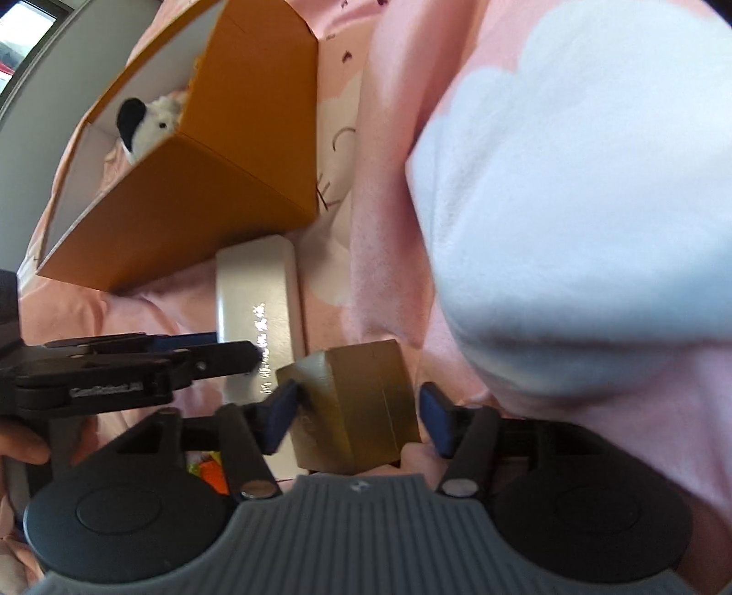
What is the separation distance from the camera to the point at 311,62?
22.2cm

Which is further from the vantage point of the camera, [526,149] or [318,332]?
[318,332]

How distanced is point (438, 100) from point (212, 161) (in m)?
0.100

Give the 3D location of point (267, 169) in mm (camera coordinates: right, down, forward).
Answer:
(-49, -73, 165)

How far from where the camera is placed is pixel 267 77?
0.172 m

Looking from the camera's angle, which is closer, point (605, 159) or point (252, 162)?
point (605, 159)

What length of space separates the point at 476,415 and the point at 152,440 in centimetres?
8.6

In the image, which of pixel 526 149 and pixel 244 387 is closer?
pixel 526 149

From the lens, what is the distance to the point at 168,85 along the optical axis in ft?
0.871

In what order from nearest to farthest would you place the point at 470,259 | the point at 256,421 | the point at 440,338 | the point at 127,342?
1. the point at 470,259
2. the point at 256,421
3. the point at 440,338
4. the point at 127,342

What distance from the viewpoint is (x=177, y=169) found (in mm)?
132

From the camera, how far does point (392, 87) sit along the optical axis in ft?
0.367

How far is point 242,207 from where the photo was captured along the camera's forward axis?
17.3cm

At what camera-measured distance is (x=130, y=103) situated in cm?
21.7

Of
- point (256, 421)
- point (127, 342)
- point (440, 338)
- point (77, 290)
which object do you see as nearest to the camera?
point (256, 421)

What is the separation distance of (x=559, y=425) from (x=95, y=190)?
46.9 cm

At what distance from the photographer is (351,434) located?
11.9 centimetres

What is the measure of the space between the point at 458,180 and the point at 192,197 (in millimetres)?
140

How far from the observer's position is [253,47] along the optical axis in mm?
159

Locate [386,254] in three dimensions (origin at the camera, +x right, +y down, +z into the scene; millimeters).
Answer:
(11, -23, 142)

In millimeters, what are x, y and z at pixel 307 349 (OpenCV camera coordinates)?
(-30, 23, 193)

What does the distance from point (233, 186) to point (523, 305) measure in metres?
0.147

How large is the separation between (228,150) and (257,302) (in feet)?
0.287
